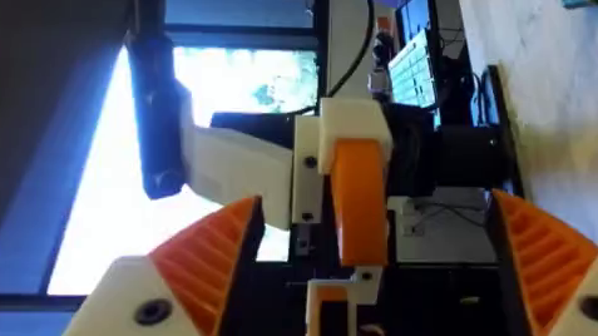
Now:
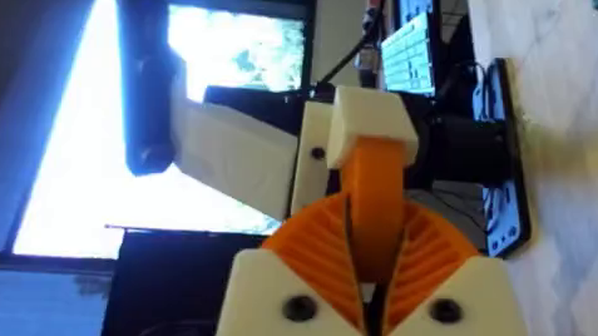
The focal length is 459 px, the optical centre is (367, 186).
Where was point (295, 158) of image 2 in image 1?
[291, 169]
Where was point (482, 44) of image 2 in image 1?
[476, 54]
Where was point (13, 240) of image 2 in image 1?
[47, 280]
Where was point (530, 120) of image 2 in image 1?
[522, 122]
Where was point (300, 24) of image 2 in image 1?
[313, 54]
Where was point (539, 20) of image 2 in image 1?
[522, 25]
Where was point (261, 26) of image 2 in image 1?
[278, 60]
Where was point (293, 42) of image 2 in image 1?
[310, 72]
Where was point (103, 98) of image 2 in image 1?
[131, 139]
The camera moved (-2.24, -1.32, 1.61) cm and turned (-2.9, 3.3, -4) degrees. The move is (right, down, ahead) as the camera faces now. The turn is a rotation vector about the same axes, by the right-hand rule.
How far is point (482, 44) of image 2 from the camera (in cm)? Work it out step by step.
In image 1: (476, 54)
Lens distortion: small
Without the rotation = (476, 54) rotated by (2.9, -3.3, 4) degrees = (460, 37)
Parallax in x = 460 - 482 = -22 px
Pixels from centre = 460 - 367 = 93 px
Depth = (focal length * move right - pixels from centre * move ahead) / parallax = (459 * (-2.24) - 93 * 1.61) / (-22) = (-1028.16 - 149.73) / (-22) = -1177.89 / (-22) = 53.5 cm
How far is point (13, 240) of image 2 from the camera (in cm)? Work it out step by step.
In image 1: (47, 280)
Lens distortion: small
Without the rotation = (47, 280) rotated by (2.9, -3.3, 4) degrees = (4, 235)
Parallax in x = 4 - 13 = -9 px, too small to triangulate
Depth: about 196.0 cm
